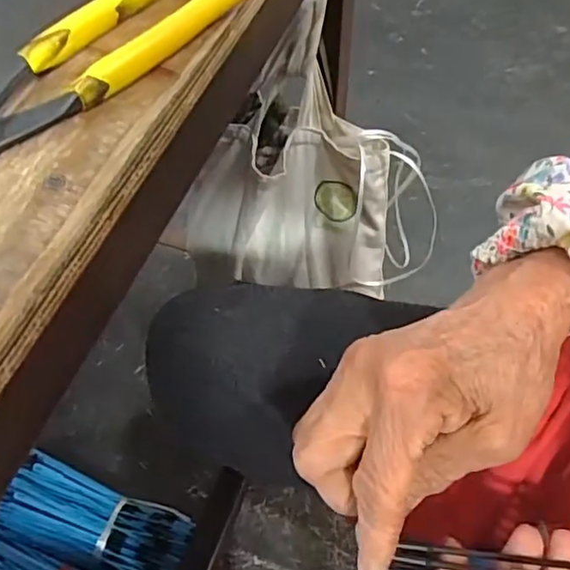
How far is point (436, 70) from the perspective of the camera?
1.514 metres

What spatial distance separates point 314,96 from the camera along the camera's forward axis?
1.886ft

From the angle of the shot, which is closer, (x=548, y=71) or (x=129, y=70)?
(x=129, y=70)

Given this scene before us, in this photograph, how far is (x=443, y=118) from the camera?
142.2cm

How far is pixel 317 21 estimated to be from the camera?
0.508m

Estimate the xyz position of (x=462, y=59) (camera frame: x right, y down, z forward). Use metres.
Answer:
(0.490, -0.621, 1.542)

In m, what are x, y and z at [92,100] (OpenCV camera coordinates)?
(-0.079, -0.077, 0.241)

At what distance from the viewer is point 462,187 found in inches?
49.64

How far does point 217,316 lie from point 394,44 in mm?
1398

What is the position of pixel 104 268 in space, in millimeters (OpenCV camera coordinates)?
(-77, -7, 250)

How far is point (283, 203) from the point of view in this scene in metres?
0.633

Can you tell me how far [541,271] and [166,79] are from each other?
0.603ft

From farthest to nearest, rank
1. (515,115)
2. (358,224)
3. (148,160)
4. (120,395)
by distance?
(515,115)
(120,395)
(358,224)
(148,160)

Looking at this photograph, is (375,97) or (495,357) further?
(375,97)

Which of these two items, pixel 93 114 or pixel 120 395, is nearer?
pixel 93 114

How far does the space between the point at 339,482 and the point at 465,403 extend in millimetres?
60

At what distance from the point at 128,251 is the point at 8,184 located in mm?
54

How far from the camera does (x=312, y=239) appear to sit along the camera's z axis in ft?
2.144

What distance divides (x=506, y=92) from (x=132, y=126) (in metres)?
1.479

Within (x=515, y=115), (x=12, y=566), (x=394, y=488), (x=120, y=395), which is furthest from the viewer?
(x=515, y=115)

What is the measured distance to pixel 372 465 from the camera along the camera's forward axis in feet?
0.665

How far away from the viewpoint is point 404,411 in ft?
0.645

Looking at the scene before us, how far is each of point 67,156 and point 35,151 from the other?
14 millimetres
